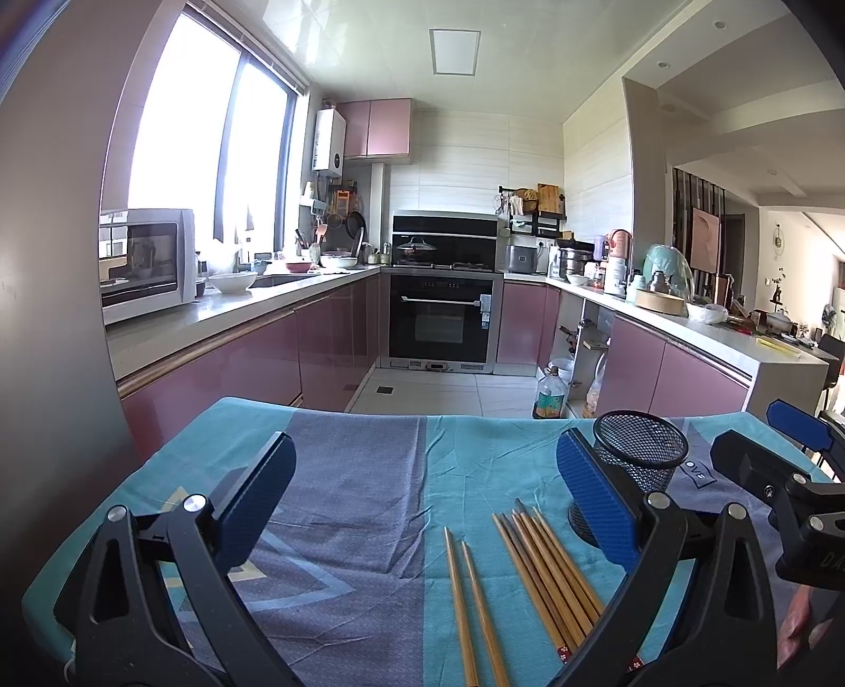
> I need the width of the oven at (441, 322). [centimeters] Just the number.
87.7
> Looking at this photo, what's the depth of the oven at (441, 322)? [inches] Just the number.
96.5
